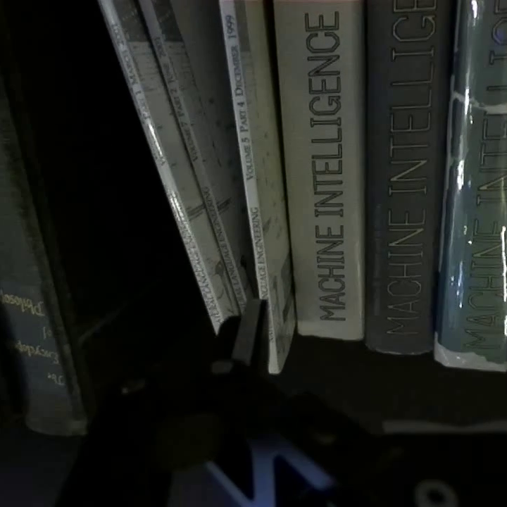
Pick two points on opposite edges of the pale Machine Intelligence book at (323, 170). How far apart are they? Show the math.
Physical size: about 4.0 cm
Opposite edges: (285, 171), (363, 169)
Size in pixels = sqrt((363 - 285)^2 + (171 - 169)^2) = 78 px
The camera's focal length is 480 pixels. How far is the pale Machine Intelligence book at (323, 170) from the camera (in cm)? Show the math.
Distance = focal length * physical size / size in pixels = 480 * 4.0 / 78 = 24.6 cm
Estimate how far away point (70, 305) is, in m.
0.235
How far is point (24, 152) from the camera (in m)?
0.200
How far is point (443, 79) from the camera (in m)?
0.219
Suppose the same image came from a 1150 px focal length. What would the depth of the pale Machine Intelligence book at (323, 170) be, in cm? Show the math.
Distance = focal length * physical size / size in pixels = 1150 * 4.0 / 78 = 59.0 cm
